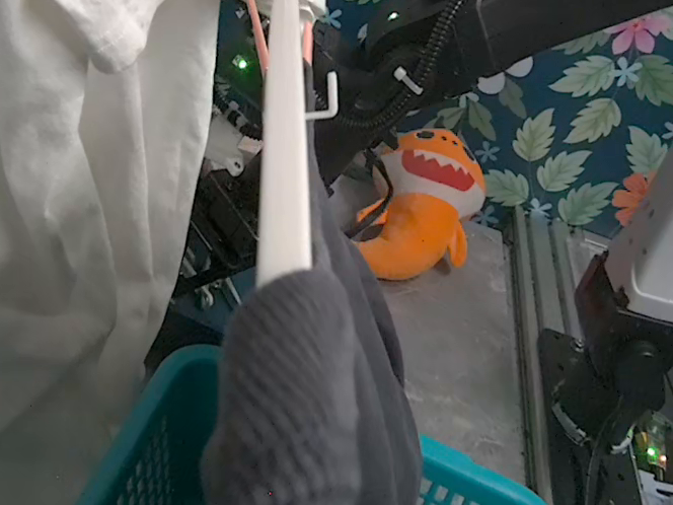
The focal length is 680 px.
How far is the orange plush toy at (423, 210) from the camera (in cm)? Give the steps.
True size ≈ 17.4 cm
Opposite edges: (405, 279), (445, 131)
Apparent size = sqrt((445 - 405)^2 + (279 - 131)^2) = 153 px
Distance from the camera = focal length * true size / apparent size = 680 * 17.4 / 153 = 77.3 cm
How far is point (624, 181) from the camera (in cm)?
85.7
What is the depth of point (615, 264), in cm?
51.2
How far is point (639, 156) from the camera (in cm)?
83.9
